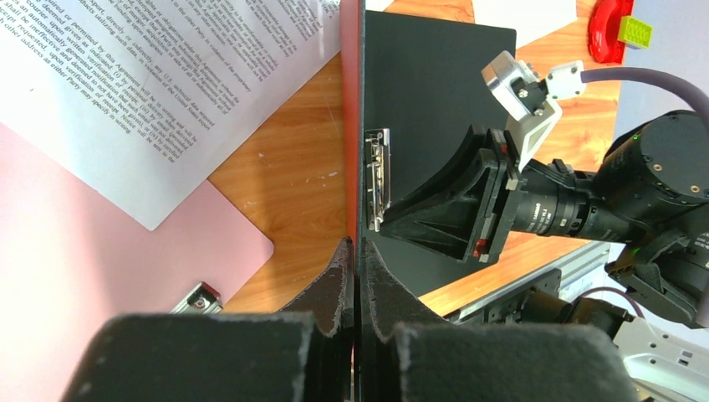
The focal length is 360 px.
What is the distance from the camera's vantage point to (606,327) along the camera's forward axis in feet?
1.511

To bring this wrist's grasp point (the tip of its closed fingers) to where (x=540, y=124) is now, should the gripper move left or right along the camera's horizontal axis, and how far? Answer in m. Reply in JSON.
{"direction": "right", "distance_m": 0.121}

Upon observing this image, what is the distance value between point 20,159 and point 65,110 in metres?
0.038

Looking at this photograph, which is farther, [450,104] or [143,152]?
[450,104]

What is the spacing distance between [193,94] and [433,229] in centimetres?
21.4

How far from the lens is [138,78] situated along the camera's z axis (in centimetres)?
23.4

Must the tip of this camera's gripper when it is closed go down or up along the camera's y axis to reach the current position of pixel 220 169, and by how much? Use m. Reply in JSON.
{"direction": "up", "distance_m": 0.044}

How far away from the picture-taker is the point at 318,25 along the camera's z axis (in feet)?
0.965

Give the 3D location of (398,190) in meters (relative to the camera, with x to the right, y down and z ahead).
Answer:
(0.039, -0.015, 0.382)

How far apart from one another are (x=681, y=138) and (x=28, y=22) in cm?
38.2

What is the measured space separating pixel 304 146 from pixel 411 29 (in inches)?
6.27

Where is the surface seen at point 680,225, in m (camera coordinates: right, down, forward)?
(0.210, 0.014, 0.235)

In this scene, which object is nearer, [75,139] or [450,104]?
[75,139]

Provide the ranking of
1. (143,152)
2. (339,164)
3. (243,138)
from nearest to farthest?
(143,152)
(243,138)
(339,164)

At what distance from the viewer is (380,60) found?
337 mm

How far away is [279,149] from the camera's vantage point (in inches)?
11.78

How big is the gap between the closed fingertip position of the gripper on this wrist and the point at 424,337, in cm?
11.6

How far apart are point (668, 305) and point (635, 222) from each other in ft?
0.224

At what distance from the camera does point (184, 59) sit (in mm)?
246

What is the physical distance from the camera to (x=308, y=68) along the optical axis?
297 millimetres

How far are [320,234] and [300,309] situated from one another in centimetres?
26.2

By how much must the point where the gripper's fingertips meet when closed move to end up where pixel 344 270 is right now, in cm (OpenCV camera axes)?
(-0.4, 0.2, -4.3)

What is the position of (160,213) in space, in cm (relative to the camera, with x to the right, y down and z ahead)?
(-14.4, 0.6, 25.8)

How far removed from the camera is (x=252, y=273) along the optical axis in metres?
0.308

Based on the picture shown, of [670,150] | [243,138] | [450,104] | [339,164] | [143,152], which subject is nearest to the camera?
[670,150]

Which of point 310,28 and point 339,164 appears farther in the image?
point 339,164

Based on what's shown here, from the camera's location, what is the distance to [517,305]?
0.563 meters
